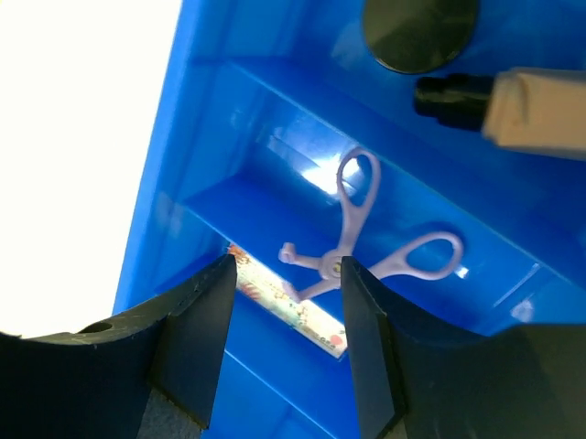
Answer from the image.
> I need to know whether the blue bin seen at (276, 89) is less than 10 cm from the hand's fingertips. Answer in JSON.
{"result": true}
